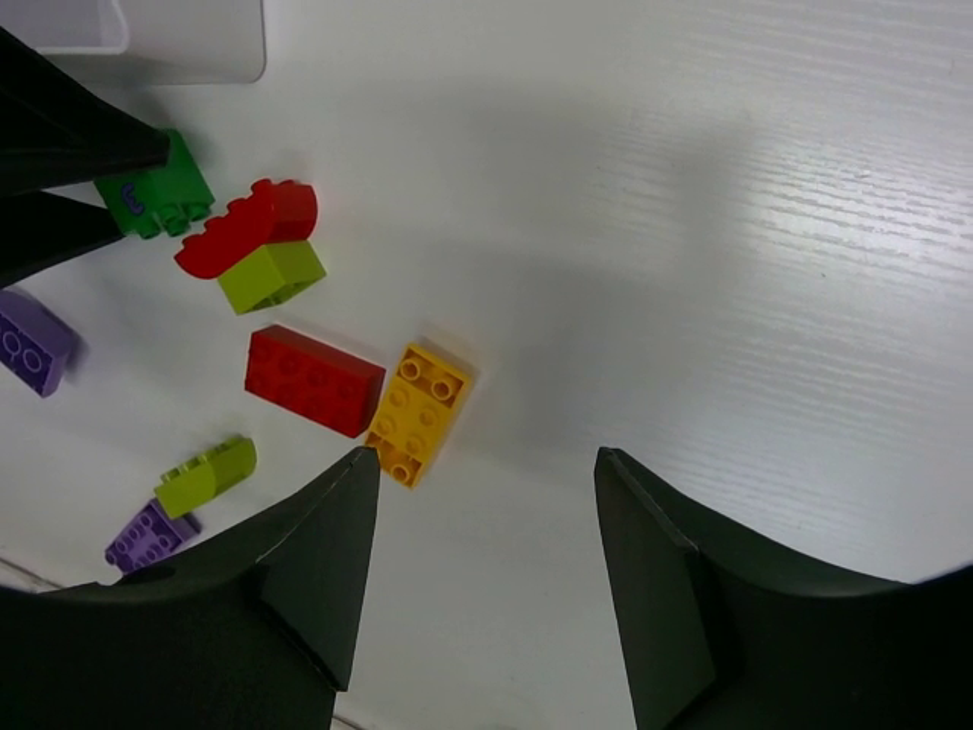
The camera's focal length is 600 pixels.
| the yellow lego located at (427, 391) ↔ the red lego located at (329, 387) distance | 4.9 cm |
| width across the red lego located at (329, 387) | 3.4 cm |
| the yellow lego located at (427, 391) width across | 3.3 cm |
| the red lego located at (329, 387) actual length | 6.6 cm |
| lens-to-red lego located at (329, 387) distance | 27.4 cm |
